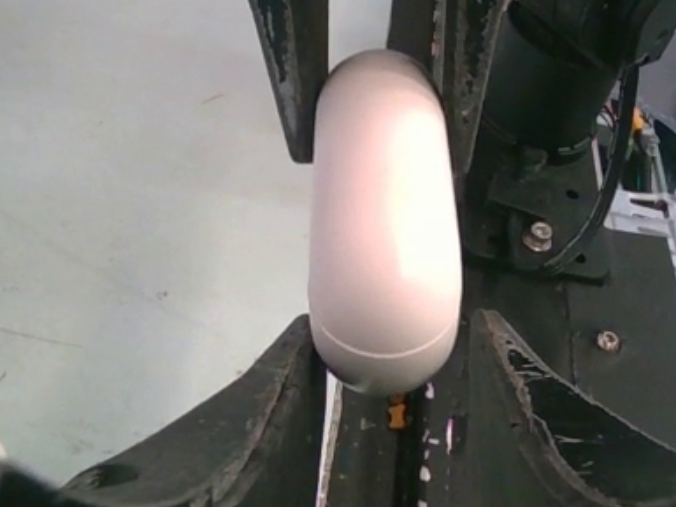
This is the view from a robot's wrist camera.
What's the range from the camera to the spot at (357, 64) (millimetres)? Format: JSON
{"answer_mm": 133}
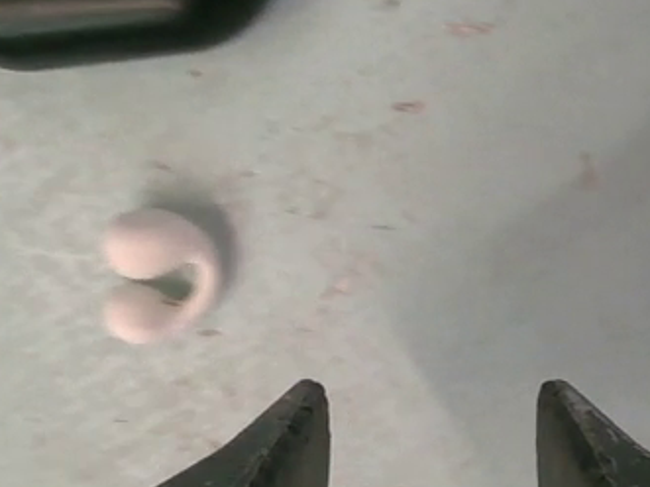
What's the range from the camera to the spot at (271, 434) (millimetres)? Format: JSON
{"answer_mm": 115}
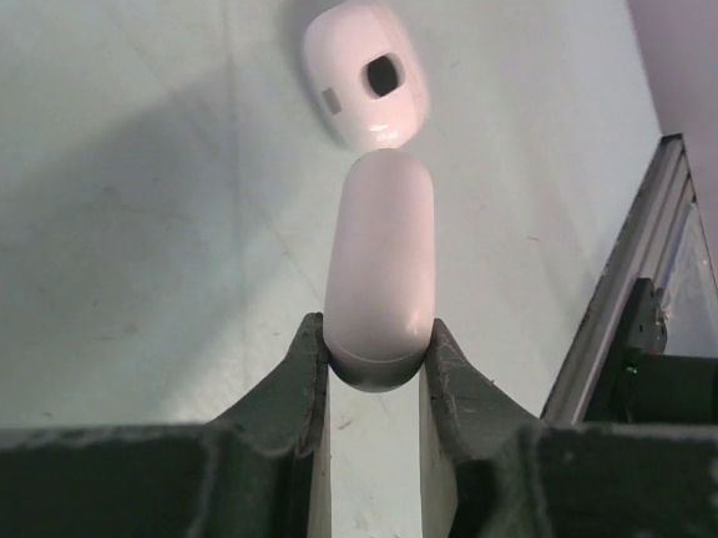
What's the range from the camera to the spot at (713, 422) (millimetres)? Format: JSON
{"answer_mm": 309}
